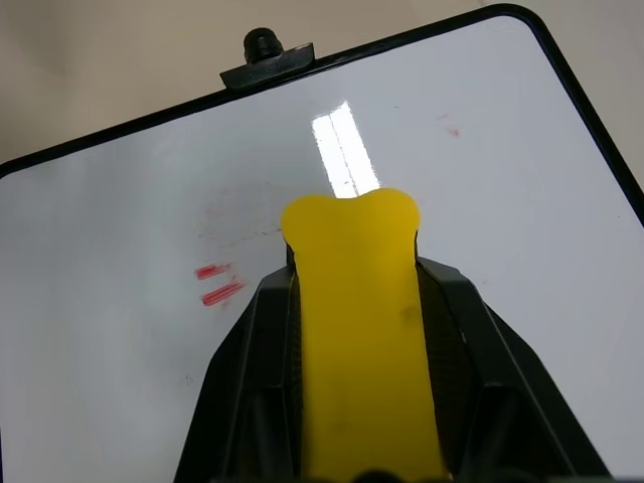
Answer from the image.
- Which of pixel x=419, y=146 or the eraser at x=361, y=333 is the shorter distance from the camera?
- The eraser at x=361, y=333.
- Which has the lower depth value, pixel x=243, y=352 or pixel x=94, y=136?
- Pixel x=243, y=352.
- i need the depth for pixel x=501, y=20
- 129 mm.
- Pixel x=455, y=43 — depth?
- 129 mm.
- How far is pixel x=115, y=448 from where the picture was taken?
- 109 mm.
